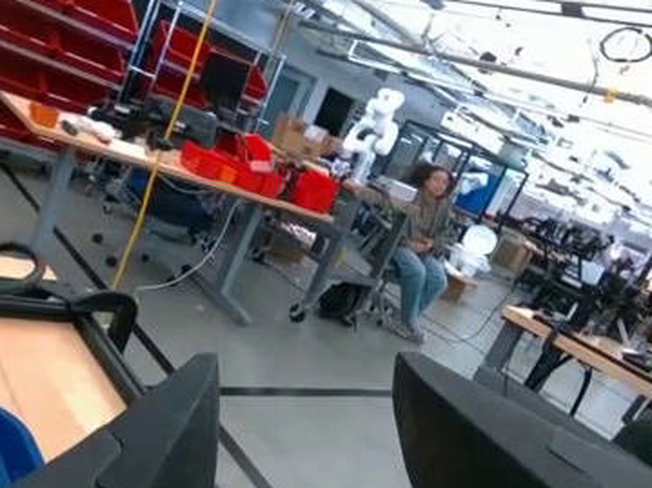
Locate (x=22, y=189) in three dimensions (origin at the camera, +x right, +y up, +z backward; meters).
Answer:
(-2.106, 0.384, -3.847)

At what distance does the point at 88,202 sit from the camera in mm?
4235

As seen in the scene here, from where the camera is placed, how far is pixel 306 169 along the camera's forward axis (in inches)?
131.14

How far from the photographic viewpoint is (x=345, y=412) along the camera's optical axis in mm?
2902

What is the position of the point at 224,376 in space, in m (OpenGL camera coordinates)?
(-0.478, -0.618, -2.673)

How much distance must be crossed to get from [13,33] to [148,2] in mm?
1120

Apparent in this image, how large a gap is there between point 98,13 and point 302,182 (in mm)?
2094

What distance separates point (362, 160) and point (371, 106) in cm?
33.5

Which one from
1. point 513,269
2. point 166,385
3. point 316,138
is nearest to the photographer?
point 166,385

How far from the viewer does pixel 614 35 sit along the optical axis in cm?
478.5

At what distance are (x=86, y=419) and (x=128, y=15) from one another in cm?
425.3

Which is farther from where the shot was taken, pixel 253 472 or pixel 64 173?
pixel 64 173

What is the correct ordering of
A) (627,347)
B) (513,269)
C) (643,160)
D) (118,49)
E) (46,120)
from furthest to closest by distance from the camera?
(513,269)
(643,160)
(118,49)
(627,347)
(46,120)

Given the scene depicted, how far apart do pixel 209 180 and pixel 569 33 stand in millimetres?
3553

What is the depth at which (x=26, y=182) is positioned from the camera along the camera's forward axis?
4.03m

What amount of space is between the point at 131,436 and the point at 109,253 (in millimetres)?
3612

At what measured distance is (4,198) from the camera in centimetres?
351.3

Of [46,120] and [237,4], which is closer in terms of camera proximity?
[46,120]

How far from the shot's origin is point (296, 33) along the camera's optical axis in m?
5.33

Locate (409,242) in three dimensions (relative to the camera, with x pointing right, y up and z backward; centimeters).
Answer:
(54.7, 0.8, -408.8)

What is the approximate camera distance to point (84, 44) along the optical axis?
407.9 cm

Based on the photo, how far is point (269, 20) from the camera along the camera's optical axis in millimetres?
5298

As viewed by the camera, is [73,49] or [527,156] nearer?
[73,49]
